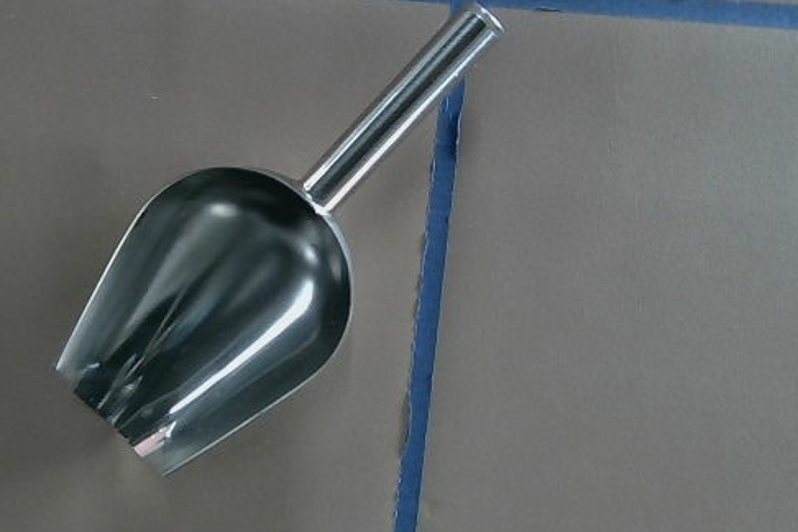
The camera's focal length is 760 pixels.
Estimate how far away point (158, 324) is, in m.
0.322
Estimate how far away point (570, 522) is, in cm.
33.9
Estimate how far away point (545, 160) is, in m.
0.331
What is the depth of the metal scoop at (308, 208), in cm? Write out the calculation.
Actual span ≈ 23.4 cm
Endpoints: (102, 416), (496, 21)
Apparent span = sqrt((496 - 102)^2 + (416 - 21)^2) = 558 px
Distance from the camera = focal length * actual span / apparent span = 760 * 23.4 / 558 = 31.9 cm
